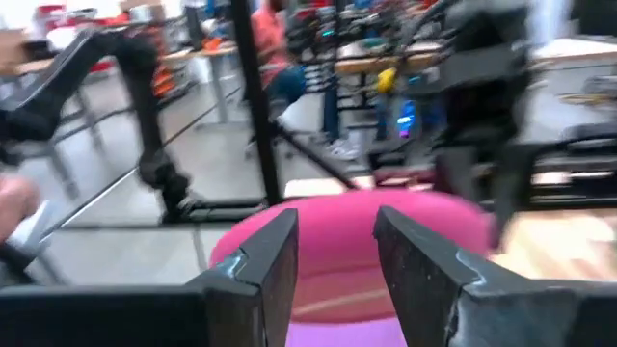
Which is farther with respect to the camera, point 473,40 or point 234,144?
point 234,144

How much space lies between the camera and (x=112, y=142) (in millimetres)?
3447

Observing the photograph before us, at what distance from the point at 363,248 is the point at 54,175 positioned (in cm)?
342.0

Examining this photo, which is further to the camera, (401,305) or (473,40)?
(473,40)

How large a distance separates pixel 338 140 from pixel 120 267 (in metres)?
1.768

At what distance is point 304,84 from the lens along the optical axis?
2.167 m

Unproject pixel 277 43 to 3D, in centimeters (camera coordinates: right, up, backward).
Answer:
(-18.4, 78.9, -193.6)

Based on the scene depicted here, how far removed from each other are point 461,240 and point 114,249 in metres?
2.081

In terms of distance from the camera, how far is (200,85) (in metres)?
5.119

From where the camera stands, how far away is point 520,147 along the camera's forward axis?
0.217 m

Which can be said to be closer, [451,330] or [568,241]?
[451,330]

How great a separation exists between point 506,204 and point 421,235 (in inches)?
6.09

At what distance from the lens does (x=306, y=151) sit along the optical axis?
617 millimetres

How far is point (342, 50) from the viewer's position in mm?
2215

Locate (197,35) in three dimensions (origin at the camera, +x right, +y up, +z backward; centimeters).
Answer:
(-106.8, 132.8, -304.2)

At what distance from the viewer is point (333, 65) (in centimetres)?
211.5

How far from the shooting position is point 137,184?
2550mm
